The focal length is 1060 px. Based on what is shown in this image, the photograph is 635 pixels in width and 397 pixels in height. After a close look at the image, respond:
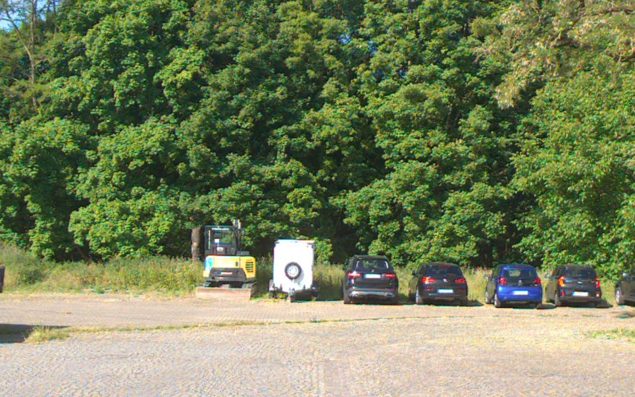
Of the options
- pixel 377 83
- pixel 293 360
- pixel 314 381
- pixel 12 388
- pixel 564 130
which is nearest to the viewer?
pixel 12 388

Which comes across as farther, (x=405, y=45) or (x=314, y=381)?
(x=405, y=45)

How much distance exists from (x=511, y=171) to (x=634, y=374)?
43.8 metres

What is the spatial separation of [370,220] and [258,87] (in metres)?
12.7

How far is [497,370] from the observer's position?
49.9ft

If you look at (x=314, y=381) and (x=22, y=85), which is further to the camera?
(x=22, y=85)

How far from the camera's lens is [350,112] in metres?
52.3

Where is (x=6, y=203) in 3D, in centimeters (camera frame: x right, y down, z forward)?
(-1439, 23, 4944)

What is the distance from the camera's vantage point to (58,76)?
53.8 metres

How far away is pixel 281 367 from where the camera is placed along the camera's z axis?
16.2 m

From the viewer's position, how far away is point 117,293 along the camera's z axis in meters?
40.4

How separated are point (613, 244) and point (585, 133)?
4.81 meters

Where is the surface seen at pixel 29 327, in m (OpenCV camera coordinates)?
(-6.68, 2.85, 24.59)

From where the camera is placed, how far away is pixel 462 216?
4850 centimetres

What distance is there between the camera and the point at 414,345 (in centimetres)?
2014

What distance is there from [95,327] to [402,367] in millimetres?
11103

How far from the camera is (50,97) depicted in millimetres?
50219

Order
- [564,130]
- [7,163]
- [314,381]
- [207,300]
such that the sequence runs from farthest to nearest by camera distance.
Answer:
[7,163], [564,130], [207,300], [314,381]

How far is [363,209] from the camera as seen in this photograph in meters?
51.6

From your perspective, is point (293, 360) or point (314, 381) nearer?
point (314, 381)

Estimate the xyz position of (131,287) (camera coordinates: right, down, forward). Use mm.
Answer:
(-7293, 3312, 41531)

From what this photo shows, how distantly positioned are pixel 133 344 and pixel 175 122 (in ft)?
101

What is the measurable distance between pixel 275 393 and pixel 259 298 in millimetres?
25807
